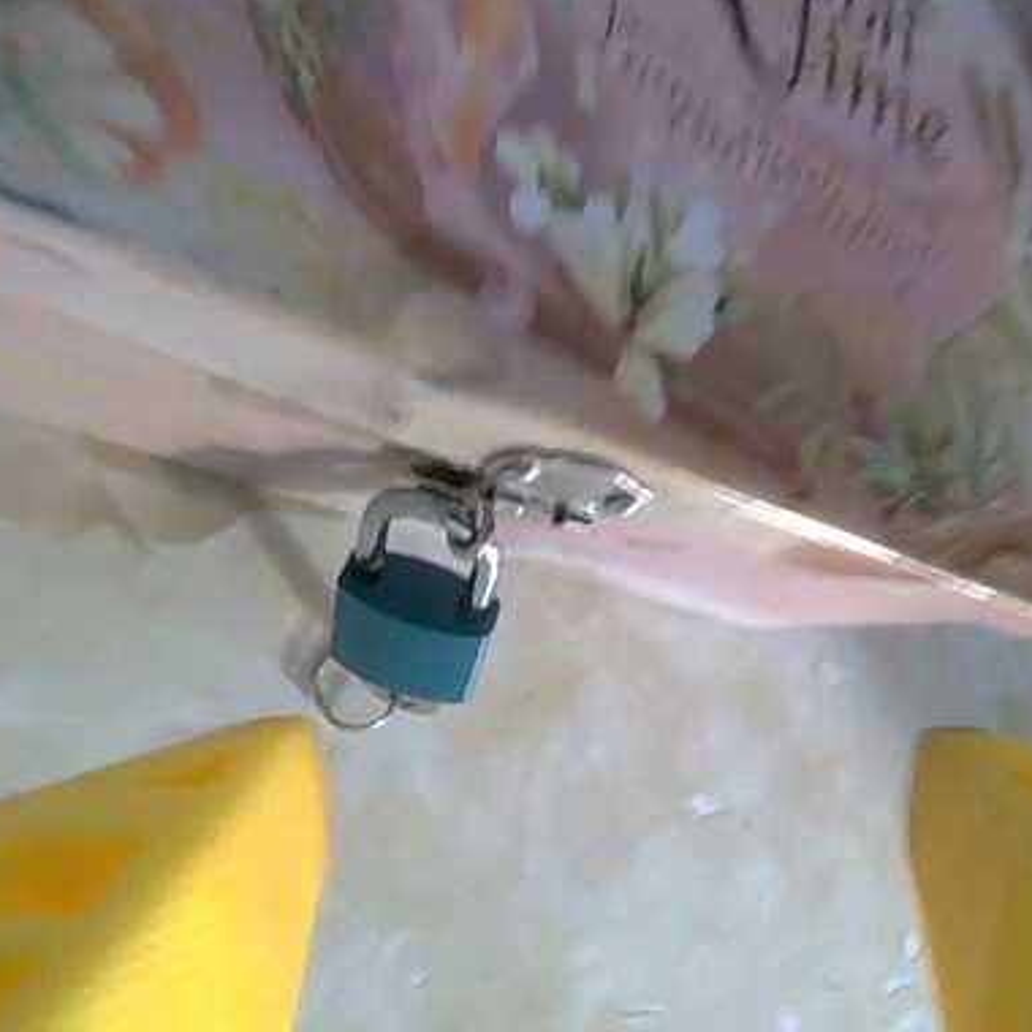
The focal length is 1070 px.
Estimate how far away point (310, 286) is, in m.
0.10
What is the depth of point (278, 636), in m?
0.18
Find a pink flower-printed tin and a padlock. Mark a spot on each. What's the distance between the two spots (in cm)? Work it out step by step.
Pink flower-printed tin: pixel (631, 88), depth ≈ 13.7 cm
Padlock: pixel (414, 623), depth ≈ 15.8 cm
Offset in the image plane ≈ 7.9 cm
Depth offset = 15.8 - 13.7 = 2.1 cm
Straight-line distance = √(offset in the image plane² + depth offset²) = √(7.9² + 2.1²) = 8.2 cm
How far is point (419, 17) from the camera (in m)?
0.12
